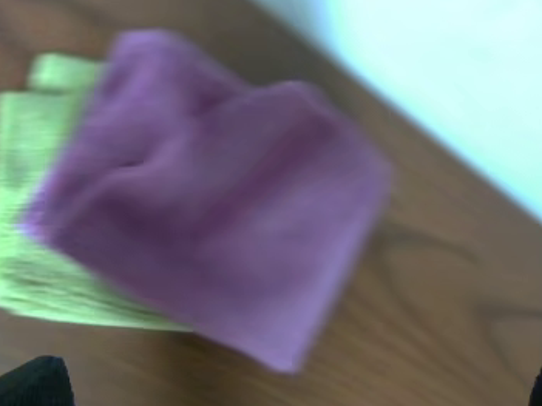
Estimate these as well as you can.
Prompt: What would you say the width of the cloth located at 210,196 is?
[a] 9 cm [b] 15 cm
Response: b

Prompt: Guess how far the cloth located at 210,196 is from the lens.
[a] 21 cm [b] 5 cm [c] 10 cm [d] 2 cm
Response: a

